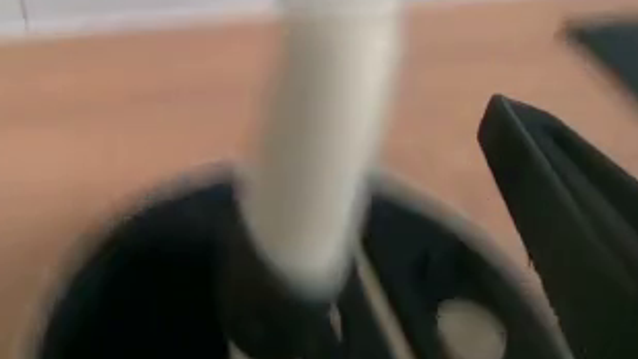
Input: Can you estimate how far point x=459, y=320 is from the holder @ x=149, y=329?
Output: 83 millimeters
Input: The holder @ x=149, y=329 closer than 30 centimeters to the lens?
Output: Yes
